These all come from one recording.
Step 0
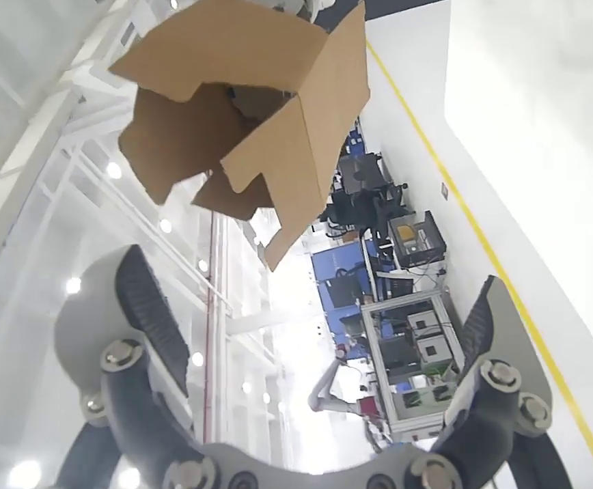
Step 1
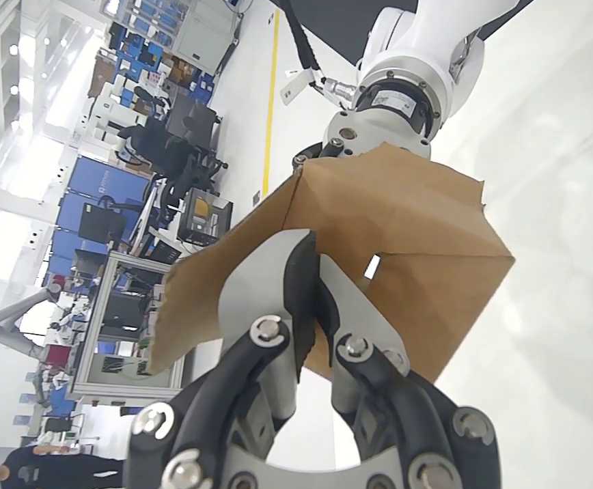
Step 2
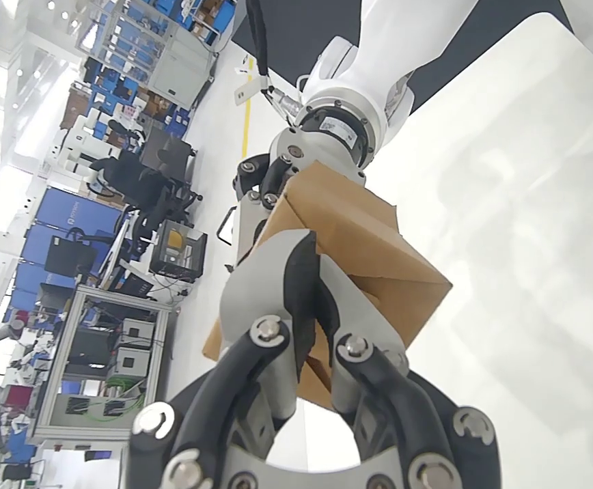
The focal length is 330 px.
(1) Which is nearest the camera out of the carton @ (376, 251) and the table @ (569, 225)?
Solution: The carton
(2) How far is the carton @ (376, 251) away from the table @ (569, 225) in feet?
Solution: About 1.1 feet
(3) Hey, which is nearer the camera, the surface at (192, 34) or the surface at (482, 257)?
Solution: The surface at (482, 257)
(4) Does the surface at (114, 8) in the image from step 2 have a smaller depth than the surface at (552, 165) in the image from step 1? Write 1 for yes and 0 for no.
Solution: 0
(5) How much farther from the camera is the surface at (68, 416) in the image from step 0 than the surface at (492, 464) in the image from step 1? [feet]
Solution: 17.0 feet
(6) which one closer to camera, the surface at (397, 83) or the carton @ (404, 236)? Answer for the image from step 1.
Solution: The carton @ (404, 236)
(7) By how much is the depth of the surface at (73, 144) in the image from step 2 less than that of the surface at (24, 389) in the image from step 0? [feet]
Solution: 2.3 feet
